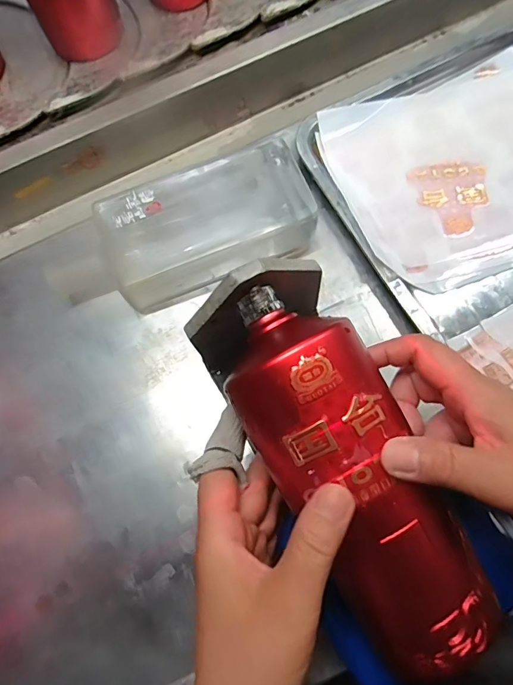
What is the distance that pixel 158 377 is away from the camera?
0.37m

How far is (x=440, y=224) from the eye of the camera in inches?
15.10

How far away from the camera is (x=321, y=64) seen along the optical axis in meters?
0.44

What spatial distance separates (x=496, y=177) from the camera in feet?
1.28

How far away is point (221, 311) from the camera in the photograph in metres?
0.26

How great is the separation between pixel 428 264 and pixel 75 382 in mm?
314

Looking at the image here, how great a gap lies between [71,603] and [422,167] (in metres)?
0.46

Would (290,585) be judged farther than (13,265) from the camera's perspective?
No

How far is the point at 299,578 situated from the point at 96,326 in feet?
0.90

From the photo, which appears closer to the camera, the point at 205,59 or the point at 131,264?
the point at 131,264

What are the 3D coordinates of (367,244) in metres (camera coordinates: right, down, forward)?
(0.093, -0.082, 0.362)

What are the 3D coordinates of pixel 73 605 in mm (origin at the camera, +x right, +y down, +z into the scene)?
(-133, 191, 315)

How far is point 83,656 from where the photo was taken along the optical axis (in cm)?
30.3

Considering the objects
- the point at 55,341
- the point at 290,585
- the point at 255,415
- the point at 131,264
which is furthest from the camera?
the point at 55,341

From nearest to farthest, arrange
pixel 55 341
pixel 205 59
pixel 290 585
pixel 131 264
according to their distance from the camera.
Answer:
pixel 290 585 < pixel 131 264 < pixel 55 341 < pixel 205 59

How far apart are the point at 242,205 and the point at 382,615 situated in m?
0.30

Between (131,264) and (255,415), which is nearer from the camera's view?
(255,415)

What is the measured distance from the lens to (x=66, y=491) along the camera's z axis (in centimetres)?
33.9

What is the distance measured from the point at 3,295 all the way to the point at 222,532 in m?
0.31

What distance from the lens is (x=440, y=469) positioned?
0.20 m

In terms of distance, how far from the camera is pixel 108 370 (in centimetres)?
36.8

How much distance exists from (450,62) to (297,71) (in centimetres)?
14.9

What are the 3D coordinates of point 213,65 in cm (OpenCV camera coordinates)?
(-4.0, -25.9, 40.5)
